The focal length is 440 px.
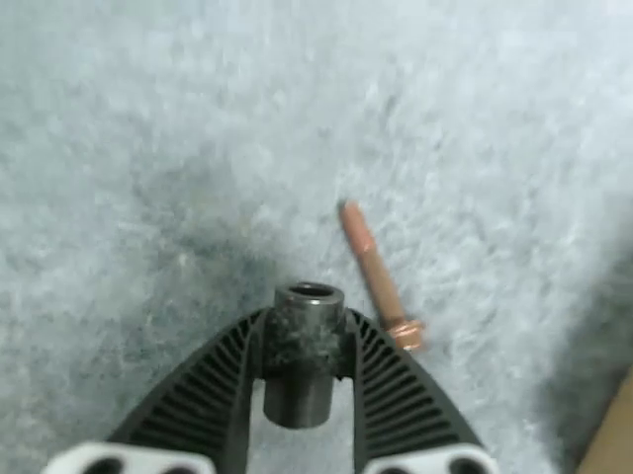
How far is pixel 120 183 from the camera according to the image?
0.695ft

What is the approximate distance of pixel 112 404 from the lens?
16.7 cm

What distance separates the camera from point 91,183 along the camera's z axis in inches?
8.33

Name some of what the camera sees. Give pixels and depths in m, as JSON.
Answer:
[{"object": "dark sleeve", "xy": [301, 367], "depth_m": 0.112}, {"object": "copper bolt", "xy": [378, 274], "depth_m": 0.188}]

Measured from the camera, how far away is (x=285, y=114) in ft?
0.77

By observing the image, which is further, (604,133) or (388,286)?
(604,133)

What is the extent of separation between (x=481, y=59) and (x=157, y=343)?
227mm

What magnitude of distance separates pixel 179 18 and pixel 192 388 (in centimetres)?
24.5

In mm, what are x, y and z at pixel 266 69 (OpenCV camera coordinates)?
(-34, -94, 249)

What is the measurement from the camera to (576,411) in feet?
0.56

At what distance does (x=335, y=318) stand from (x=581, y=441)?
0.389 ft

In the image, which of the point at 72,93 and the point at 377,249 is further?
the point at 72,93

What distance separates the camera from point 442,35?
26.6 centimetres

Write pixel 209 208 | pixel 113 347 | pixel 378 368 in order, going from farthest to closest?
pixel 209 208, pixel 113 347, pixel 378 368

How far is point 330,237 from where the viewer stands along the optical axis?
202 millimetres

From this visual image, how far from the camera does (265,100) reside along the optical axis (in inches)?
9.39

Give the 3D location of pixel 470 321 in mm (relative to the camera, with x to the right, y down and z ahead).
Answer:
(59, 35, 186)

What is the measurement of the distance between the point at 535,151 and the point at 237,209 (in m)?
0.15
